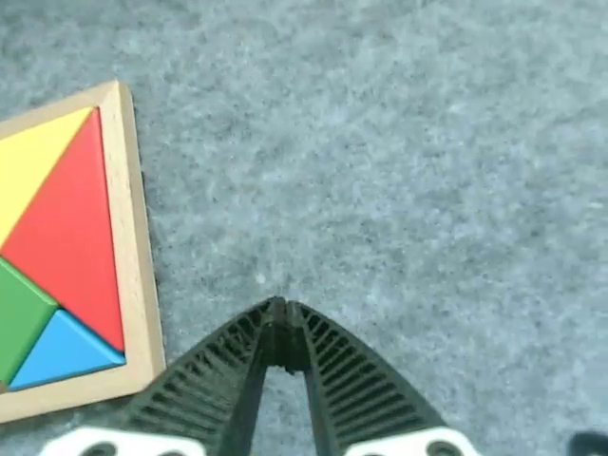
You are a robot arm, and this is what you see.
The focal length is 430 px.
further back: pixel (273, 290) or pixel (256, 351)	pixel (273, 290)
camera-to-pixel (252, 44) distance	171 mm
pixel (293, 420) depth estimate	136 mm
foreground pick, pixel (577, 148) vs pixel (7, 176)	pixel (577, 148)
